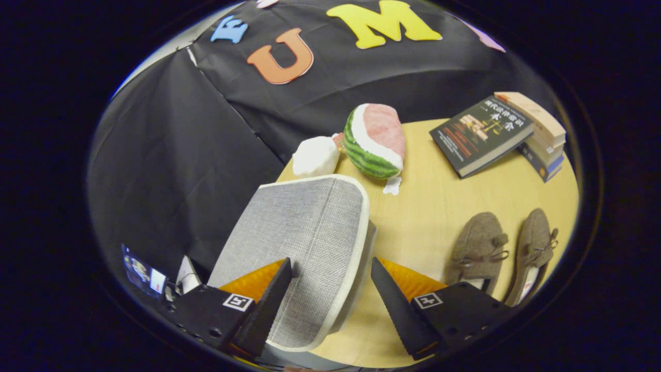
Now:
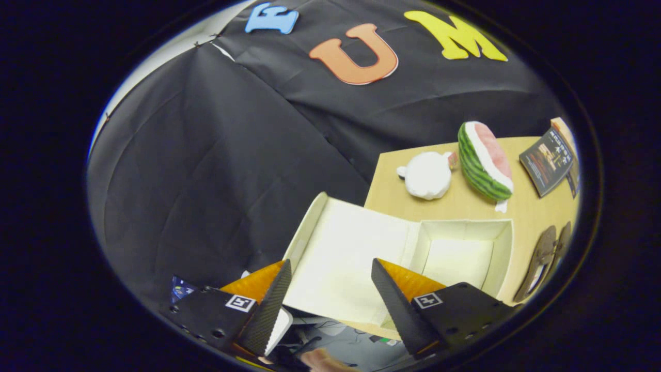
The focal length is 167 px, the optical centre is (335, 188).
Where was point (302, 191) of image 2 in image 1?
[231, 179]
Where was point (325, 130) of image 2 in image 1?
[257, 127]
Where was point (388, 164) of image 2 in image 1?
hidden
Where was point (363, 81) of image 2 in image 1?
[283, 80]
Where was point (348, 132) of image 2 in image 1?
[274, 127]
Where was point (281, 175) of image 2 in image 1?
[214, 165]
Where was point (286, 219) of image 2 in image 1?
[216, 206]
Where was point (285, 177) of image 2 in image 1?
[217, 167]
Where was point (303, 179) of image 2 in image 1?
[233, 169]
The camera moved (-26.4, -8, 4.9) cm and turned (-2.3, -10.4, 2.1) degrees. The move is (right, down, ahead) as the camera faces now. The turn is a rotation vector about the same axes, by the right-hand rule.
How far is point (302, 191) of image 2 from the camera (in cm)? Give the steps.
Same point in image 1: (231, 179)
Lens distortion: too large to triangulate
Depth by eye ≈ 85.2 cm
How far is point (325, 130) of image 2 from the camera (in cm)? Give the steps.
Same point in image 1: (257, 127)
Lens distortion: too large to triangulate
Depth by eye ≈ 83.4 cm
